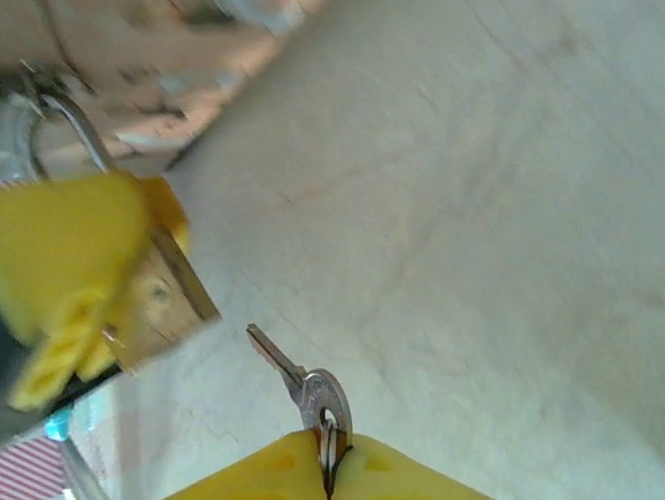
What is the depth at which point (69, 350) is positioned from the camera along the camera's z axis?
0.404 ft

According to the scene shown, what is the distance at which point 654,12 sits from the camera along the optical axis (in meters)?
0.083

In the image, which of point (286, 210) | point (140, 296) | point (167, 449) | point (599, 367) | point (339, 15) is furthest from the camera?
point (167, 449)

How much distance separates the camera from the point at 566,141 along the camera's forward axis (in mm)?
96

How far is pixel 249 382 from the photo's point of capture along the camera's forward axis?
0.684ft

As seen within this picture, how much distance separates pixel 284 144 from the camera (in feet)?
0.557

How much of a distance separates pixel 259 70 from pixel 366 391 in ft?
0.356

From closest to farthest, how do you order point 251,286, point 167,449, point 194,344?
point 251,286
point 194,344
point 167,449

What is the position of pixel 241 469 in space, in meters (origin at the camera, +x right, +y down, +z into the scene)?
(-0.014, 0.033, 0.077)

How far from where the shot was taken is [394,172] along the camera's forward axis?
0.132 metres

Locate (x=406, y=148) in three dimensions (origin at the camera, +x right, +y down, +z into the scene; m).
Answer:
(0.018, -0.024, 0.128)

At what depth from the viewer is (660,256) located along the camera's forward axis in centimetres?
8.6

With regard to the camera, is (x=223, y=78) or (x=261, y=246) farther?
(x=261, y=246)

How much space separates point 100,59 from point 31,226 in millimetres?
50

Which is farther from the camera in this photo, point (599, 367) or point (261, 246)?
point (261, 246)

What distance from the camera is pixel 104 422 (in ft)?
1.422

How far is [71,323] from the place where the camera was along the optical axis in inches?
4.52

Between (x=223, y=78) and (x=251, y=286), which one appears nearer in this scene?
(x=223, y=78)

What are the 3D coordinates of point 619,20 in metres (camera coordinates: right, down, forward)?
(0.047, -0.037, 0.087)

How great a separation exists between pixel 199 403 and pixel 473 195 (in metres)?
0.191

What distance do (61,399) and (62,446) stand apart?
0.600 meters

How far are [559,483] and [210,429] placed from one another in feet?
0.594

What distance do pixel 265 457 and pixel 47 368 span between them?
68mm
